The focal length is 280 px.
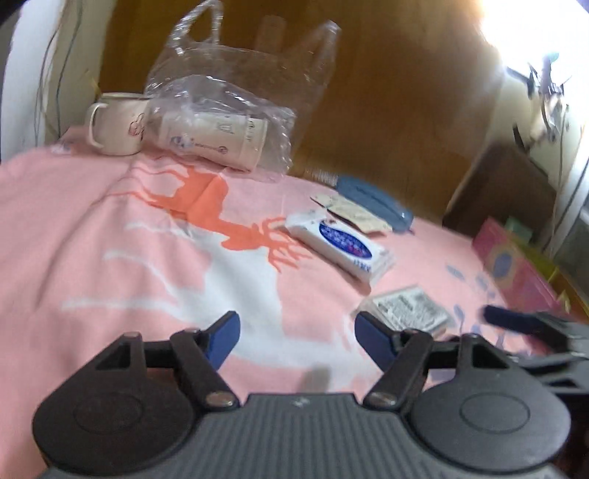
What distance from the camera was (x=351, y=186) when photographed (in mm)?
437

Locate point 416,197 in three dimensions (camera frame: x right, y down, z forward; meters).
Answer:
(0.230, -0.104, 0.508)

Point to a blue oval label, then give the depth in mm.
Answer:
(341, 246), 253 mm

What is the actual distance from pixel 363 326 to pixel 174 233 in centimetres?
15.9

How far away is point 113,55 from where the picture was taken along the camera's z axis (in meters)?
0.304

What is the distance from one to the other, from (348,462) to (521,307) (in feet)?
1.288

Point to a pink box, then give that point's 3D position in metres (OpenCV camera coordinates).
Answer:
[515,265], at (0.335, 0.025, 0.330)

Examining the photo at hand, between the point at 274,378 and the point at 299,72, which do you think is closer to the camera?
the point at 274,378

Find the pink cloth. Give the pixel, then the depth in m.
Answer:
(92, 228), 0.158 m

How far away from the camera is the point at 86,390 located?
49 millimetres

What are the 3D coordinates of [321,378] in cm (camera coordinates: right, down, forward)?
(1.2, 7.2, 14.1)

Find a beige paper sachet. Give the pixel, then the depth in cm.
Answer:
(352, 212), 35.8 cm

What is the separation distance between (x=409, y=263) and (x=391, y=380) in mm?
271

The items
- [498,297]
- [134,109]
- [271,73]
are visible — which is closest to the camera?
[134,109]

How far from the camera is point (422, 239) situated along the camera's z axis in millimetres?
403

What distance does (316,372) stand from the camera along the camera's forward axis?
0.469 feet

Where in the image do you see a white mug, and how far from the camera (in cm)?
(118, 123), 26.9 cm

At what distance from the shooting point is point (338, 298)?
208 mm

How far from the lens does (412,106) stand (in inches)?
15.83

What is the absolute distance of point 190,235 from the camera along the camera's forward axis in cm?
20.5

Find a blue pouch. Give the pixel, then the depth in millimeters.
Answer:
(374, 201), 411 millimeters

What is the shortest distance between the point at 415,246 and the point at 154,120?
0.399 metres

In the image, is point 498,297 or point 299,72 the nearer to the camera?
point 498,297
